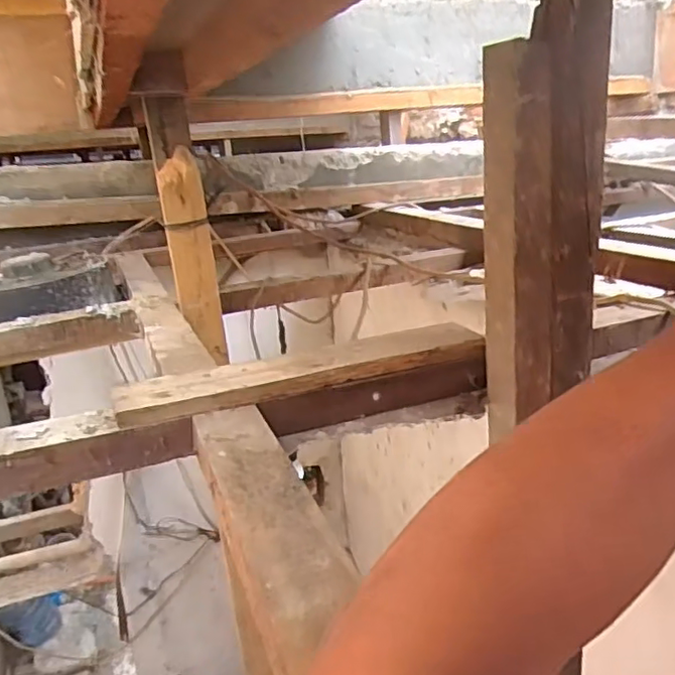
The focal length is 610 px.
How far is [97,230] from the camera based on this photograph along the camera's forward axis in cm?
158.0

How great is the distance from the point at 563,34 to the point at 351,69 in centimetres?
155.4

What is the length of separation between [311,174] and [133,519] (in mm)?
1129

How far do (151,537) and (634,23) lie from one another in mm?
2497

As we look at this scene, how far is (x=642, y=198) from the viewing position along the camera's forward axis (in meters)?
2.095

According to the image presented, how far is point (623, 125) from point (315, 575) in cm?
185.8

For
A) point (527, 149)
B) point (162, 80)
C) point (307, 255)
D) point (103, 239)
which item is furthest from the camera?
point (307, 255)

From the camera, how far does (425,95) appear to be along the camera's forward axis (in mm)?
2123

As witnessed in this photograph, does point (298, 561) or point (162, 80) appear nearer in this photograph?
point (298, 561)

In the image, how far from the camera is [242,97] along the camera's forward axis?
1.907 m

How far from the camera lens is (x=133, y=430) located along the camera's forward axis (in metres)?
0.551

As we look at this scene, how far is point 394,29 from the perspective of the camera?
80.47 inches

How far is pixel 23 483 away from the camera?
20.62 inches

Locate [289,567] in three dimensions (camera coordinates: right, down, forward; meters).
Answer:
(-0.029, 0.141, 0.377)

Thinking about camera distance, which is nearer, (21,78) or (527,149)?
(527,149)

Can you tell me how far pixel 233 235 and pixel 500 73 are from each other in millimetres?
1172

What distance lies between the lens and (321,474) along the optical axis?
2.047m

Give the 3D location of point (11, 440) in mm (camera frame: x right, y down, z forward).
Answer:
(-283, 90, 535)

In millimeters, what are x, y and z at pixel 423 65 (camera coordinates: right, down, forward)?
(292, -919, 2082)

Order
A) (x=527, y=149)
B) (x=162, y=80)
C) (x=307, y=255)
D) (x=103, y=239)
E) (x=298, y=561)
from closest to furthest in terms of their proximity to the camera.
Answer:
(x=298, y=561) → (x=527, y=149) → (x=162, y=80) → (x=103, y=239) → (x=307, y=255)

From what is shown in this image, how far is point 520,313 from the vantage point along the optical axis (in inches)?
24.36

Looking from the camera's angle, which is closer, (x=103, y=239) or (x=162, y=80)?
(x=162, y=80)

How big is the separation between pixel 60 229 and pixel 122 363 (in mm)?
368
